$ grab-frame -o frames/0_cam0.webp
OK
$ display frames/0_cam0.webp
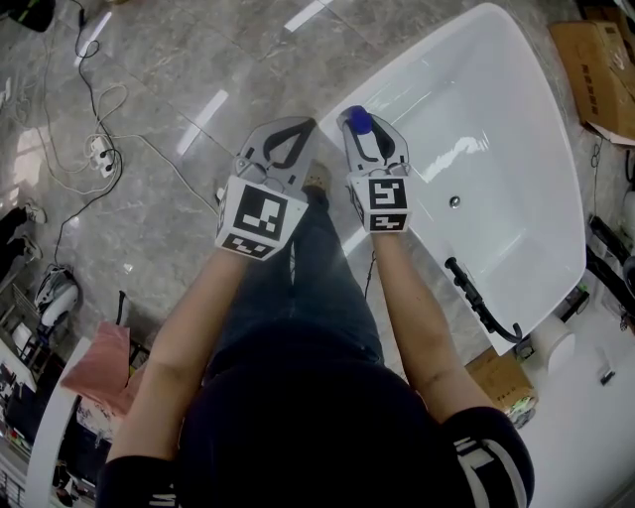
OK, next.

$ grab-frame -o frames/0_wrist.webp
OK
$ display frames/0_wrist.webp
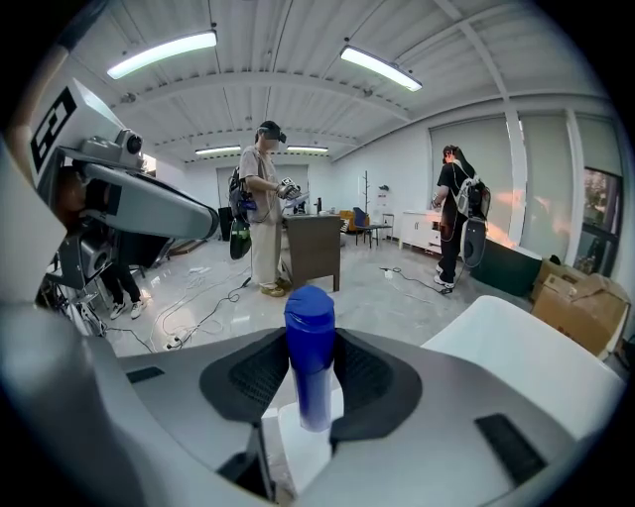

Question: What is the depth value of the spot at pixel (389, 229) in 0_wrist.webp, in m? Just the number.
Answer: 3.53

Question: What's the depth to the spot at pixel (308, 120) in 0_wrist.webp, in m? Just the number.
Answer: 2.76

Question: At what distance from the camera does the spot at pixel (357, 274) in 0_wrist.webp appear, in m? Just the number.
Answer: 1.87

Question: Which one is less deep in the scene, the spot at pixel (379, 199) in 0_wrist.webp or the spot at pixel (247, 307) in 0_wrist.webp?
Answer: spot at pixel (247, 307) in 0_wrist.webp

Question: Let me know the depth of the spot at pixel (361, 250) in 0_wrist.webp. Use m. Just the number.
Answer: 2.76

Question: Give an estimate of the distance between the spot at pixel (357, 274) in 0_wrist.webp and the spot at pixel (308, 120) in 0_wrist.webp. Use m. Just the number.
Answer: 3.53

